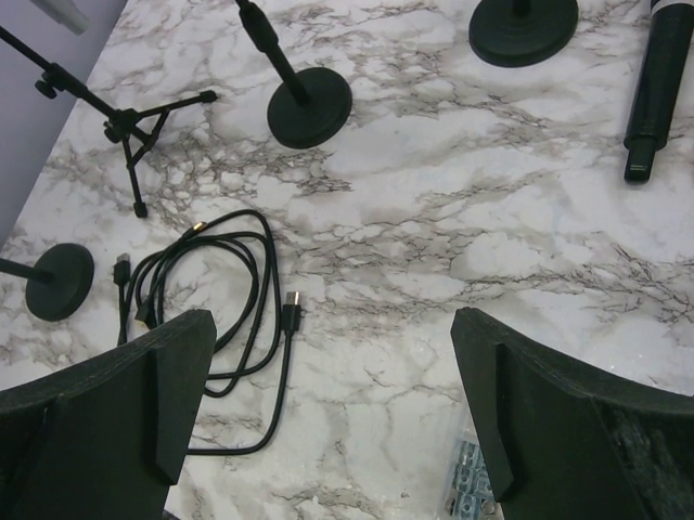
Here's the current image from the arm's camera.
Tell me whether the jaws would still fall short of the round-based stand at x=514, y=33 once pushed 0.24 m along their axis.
Yep

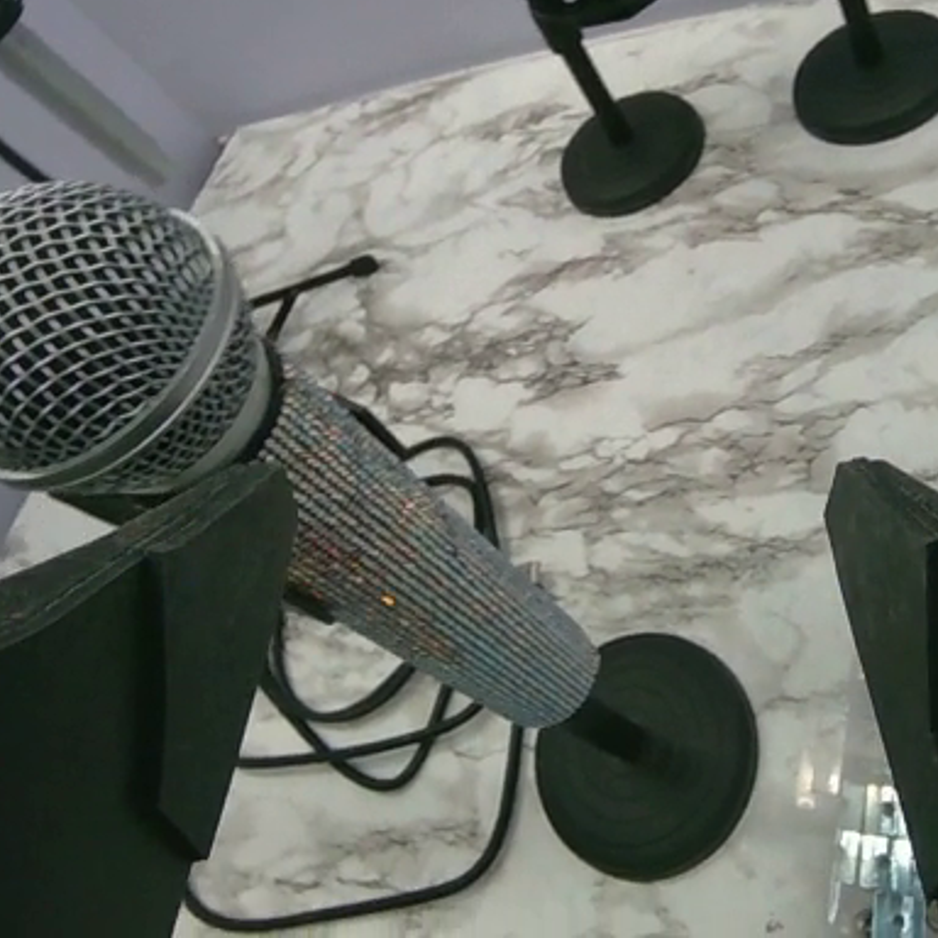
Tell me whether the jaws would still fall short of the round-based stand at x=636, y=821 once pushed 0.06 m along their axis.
Nope

